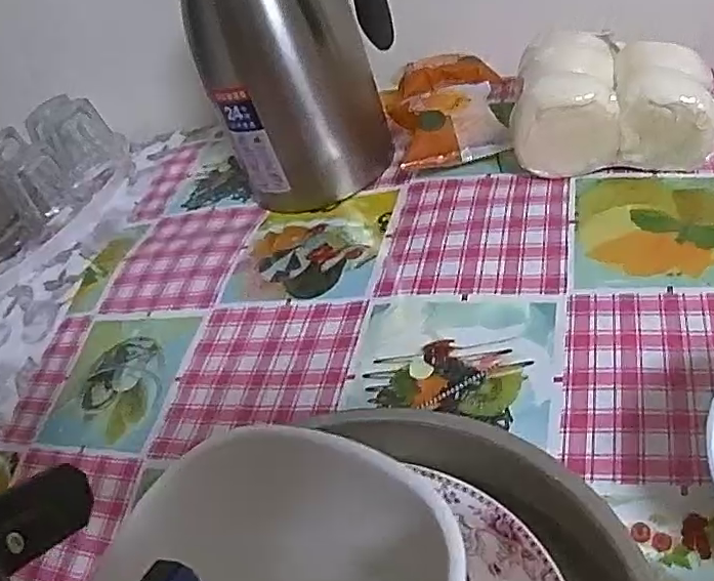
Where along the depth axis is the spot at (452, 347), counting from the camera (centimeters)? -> 35.4
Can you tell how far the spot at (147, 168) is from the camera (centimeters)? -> 67.5
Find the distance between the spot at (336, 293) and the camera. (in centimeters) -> 42.1
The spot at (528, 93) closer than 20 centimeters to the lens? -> No.
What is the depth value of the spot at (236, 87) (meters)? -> 0.437
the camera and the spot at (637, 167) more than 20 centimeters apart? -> Yes.
